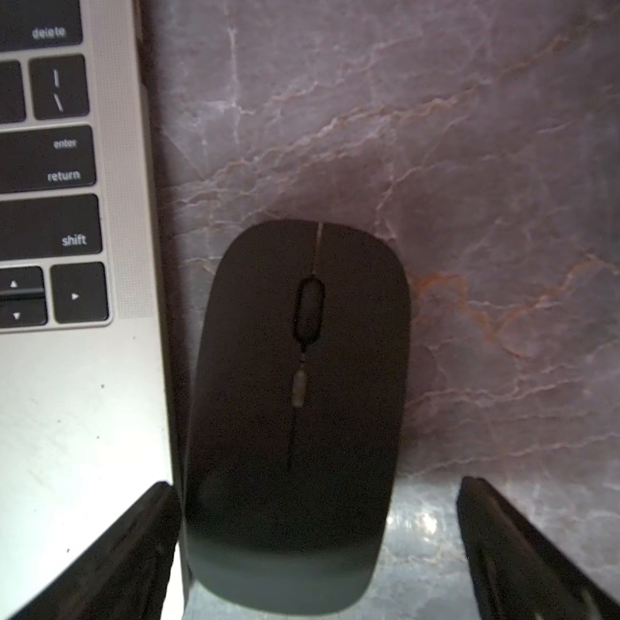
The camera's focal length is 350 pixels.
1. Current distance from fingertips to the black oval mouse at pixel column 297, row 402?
approx. 27 mm
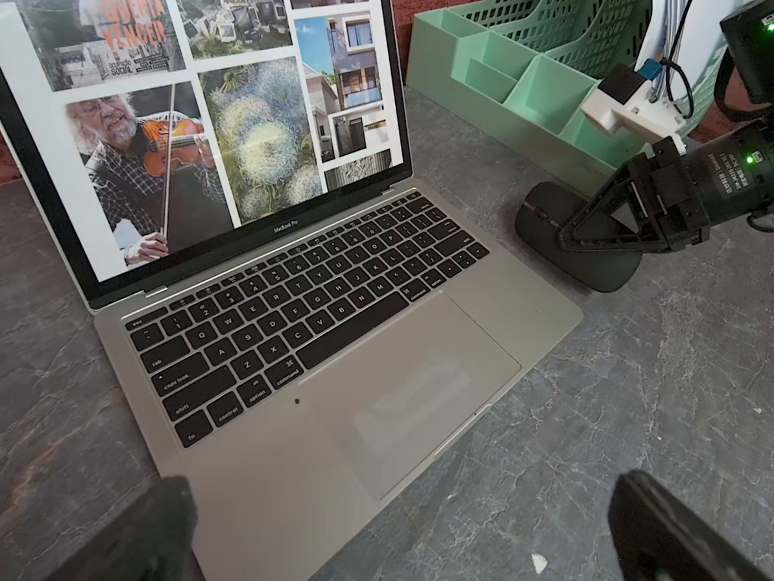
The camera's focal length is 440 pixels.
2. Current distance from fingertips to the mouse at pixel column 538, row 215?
approx. 341 mm
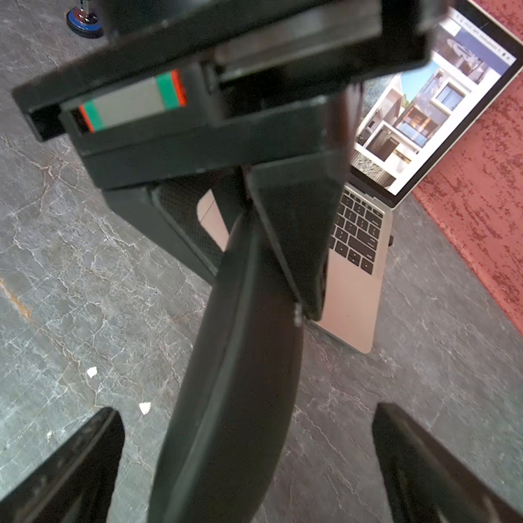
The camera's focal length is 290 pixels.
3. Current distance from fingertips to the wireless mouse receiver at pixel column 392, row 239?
approx. 380 mm
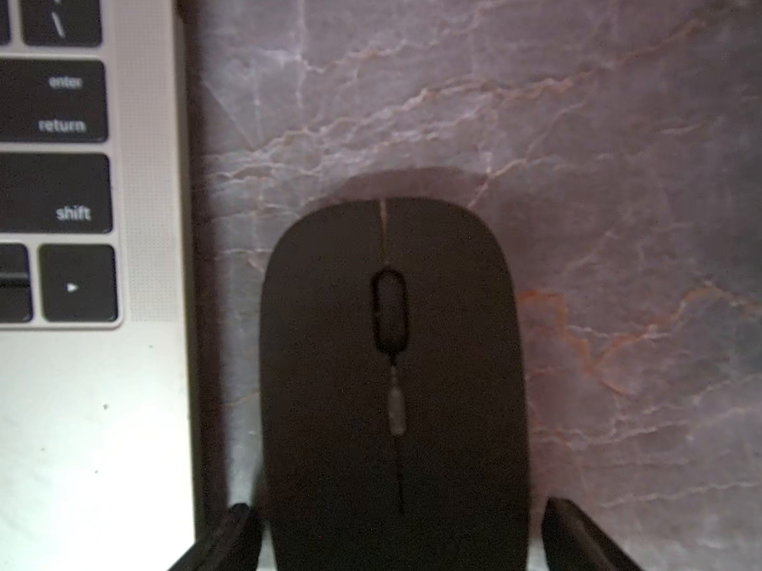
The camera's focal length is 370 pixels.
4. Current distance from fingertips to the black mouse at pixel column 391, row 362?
approx. 44 mm
